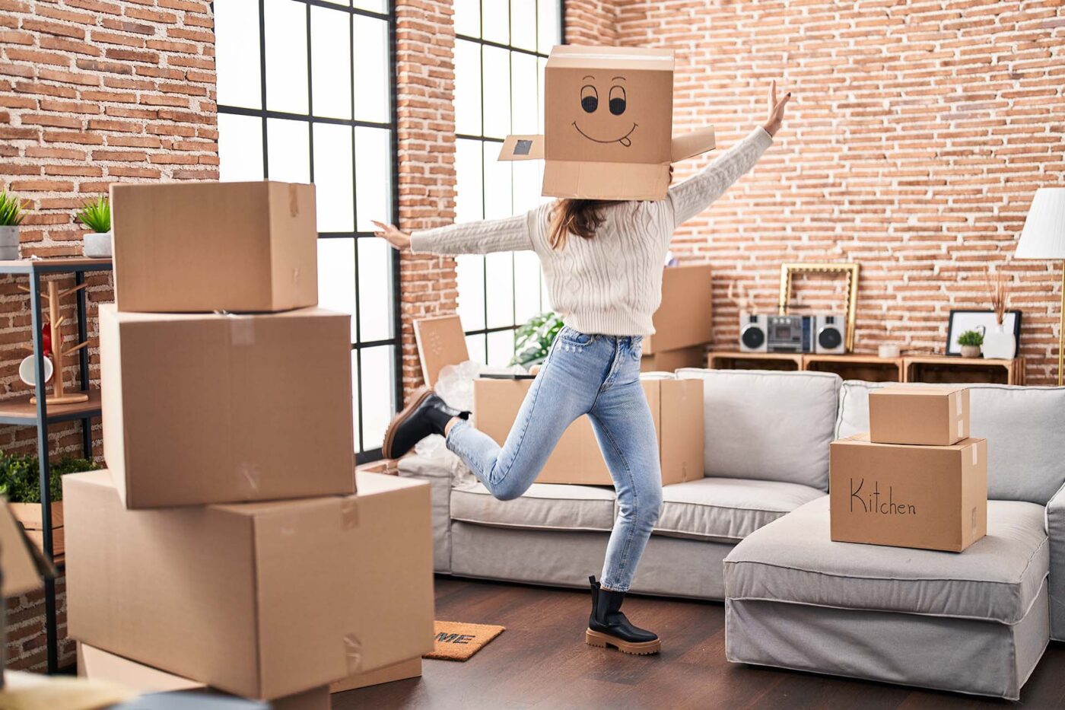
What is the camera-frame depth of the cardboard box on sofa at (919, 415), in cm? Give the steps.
Edge pixels: (868, 413), (969, 417)
True size parallel to the image plane ≈ 29.7 cm
Size in pixels = √((969 − 868)² + (417 − 413)²) = 101 px
Focal length ≈ 1120 px
Depth = focal length × true size ÷ size in pixels = 1120 × 29.7 ÷ 101 = 329.3 cm
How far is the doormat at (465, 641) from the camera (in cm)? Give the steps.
Edge pixels: (434, 624), (504, 630)
True size parallel to the image plane ≈ 23.3 cm
Size in pixels = √((504 − 434)² + (630 − 624)²) = 70 px
Depth = focal length × true size ÷ size in pixels = 1120 × 23.3 ÷ 70 = 372.8 cm
